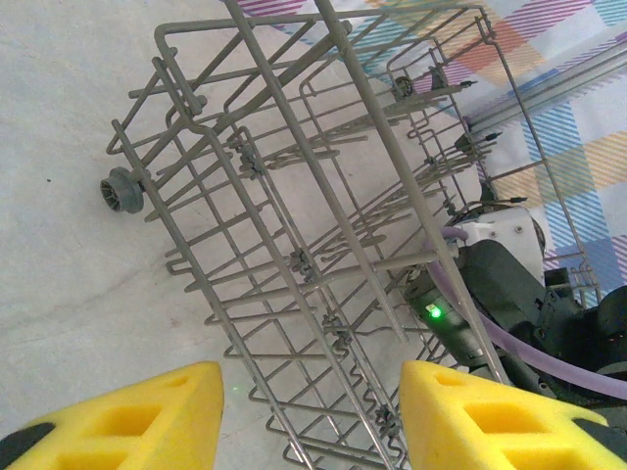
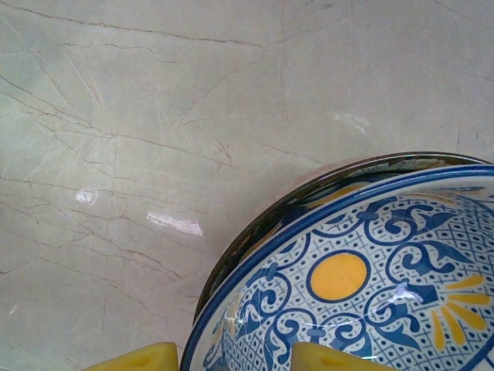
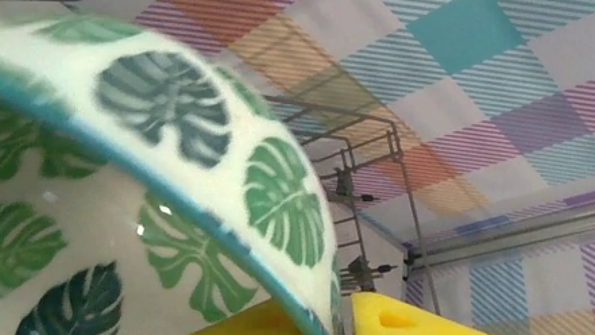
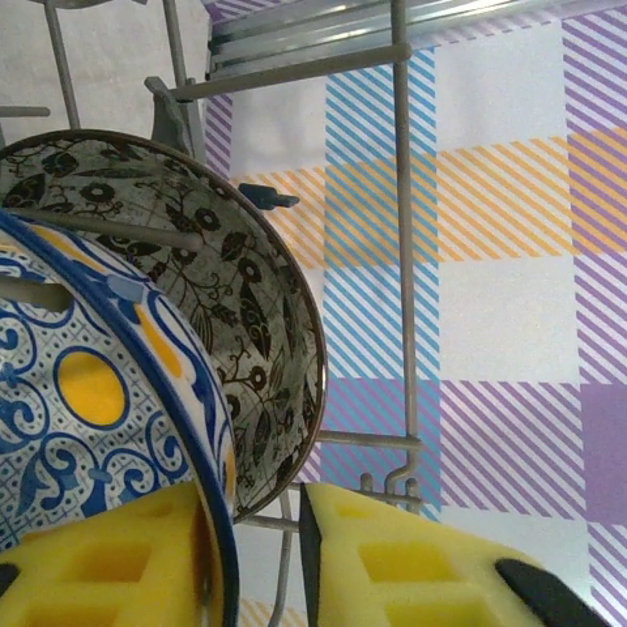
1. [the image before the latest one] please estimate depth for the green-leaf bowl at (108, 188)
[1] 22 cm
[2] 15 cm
2
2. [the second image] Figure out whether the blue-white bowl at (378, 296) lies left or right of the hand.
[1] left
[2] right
2
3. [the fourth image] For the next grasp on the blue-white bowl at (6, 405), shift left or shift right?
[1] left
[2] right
1
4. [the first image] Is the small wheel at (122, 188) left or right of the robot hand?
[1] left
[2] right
1
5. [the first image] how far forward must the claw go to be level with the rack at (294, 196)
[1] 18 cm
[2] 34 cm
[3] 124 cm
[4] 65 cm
2
